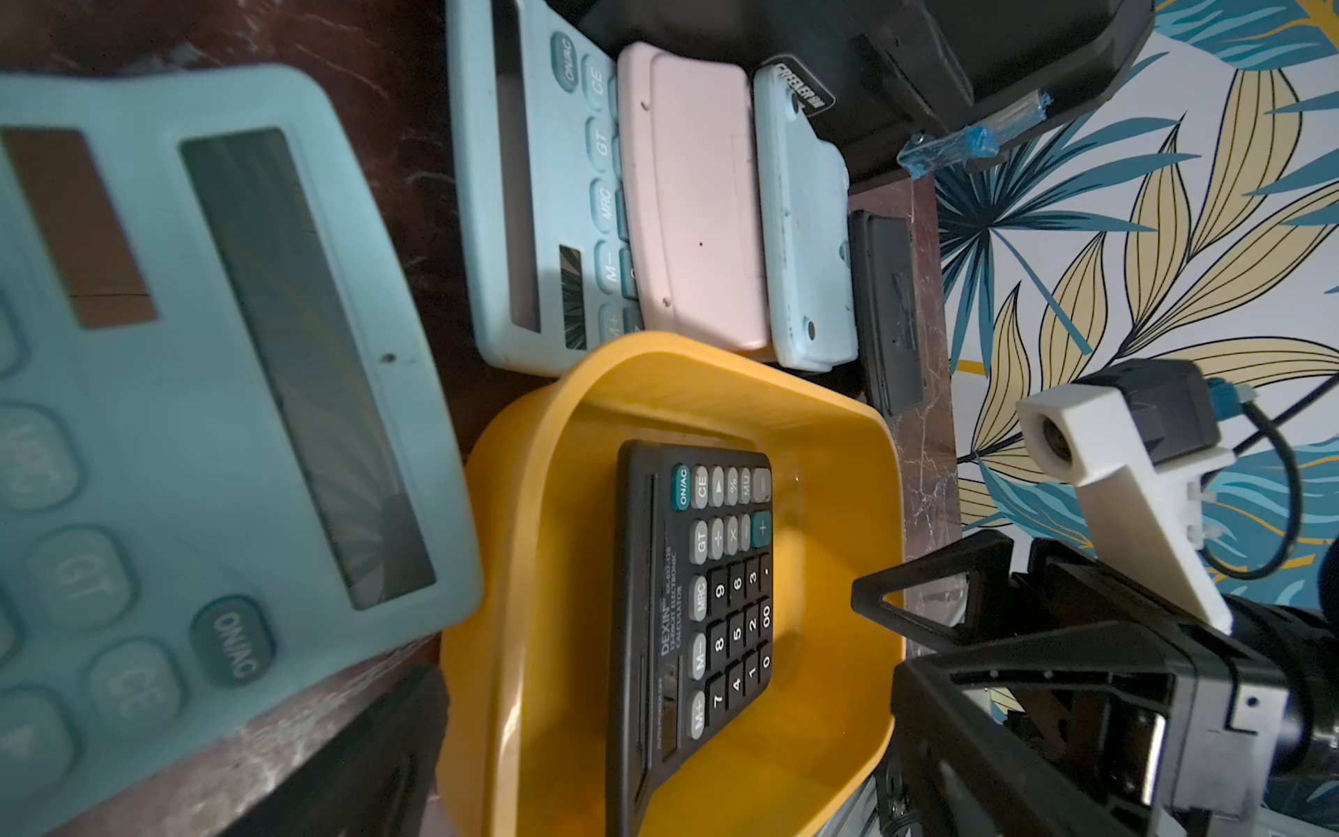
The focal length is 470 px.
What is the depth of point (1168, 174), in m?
0.53
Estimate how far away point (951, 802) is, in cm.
8.0
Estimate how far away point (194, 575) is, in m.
0.09
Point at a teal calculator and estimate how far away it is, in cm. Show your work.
Pixel: (239, 527)
Endpoints: (240, 68), (240, 723)
Apparent size = 723 - 68 = 655 px
Actual size: about 12.5 cm
Distance from the camera = focal length * actual size / apparent size = 470 * 12.5 / 655 = 9.0 cm
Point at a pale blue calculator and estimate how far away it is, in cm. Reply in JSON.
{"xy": [527, 74], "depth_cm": 15.0}
